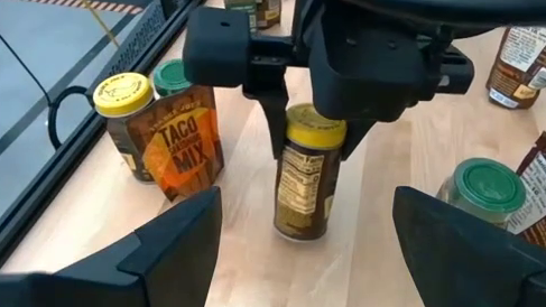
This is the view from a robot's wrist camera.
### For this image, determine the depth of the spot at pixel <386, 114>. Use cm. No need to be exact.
17 cm

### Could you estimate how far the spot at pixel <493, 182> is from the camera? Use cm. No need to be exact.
24 cm

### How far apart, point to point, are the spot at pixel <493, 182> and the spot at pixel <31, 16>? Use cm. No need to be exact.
272 cm

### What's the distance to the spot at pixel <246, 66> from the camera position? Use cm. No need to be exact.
21 cm

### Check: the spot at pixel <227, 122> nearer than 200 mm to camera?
No

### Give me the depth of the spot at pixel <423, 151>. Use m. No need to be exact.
0.39 m

